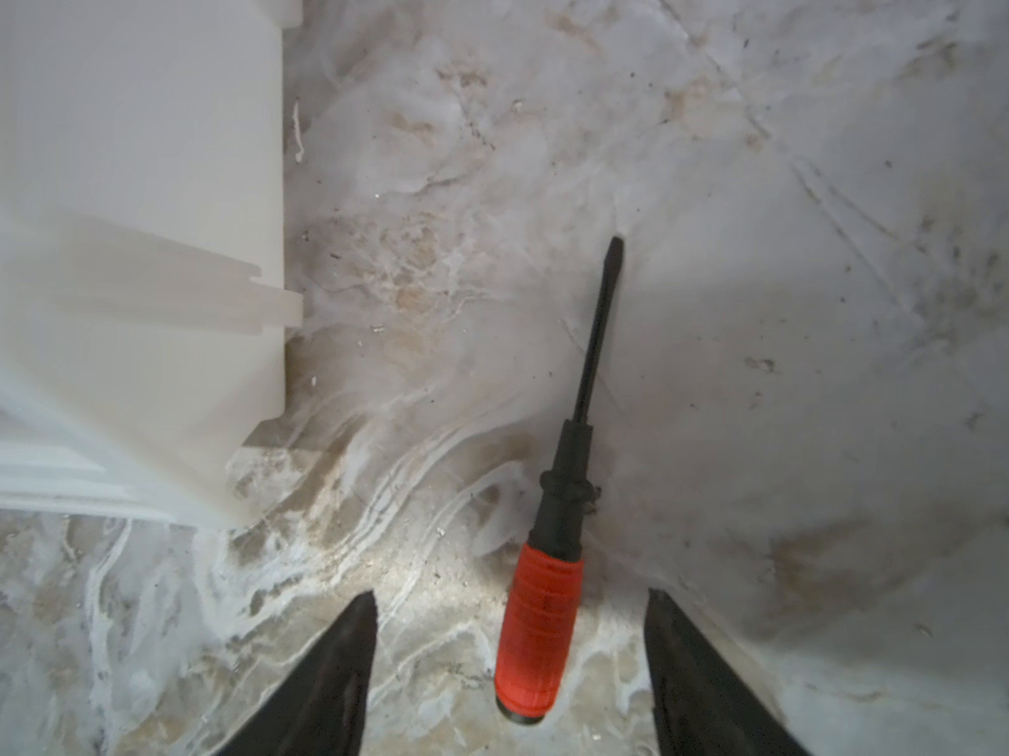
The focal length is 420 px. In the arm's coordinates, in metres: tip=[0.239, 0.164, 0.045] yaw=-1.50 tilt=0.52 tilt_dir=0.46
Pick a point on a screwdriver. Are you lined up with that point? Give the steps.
Screwdriver: pixel (543, 596)
Where the gripper would land: (529, 582)
Gap right in the image ~ 0.004 m
Gap up in the image ~ -0.003 m
Image right, in the arm's axes = (cos(yaw), sin(yaw)) = (cos(-1.50), sin(-1.50)) = (0.071, -0.997)
Image up, in the arm's axes = (-sin(yaw), cos(yaw)) = (0.997, 0.071)
Move = gap right * image right + gap up * image up = 0.004 * (0.071, -0.997) + (-0.003) * (0.997, 0.071) = (-0.003, -0.004) m
New position = tip + move = (0.239, 0.164) + (-0.003, -0.004) = (0.236, 0.160) m
Length of the move = sqrt((-0.003)**2 + (-0.004)**2) = 0.005 m
Lined up (within 0.02 m)? 0.005 < 0.02, so yes
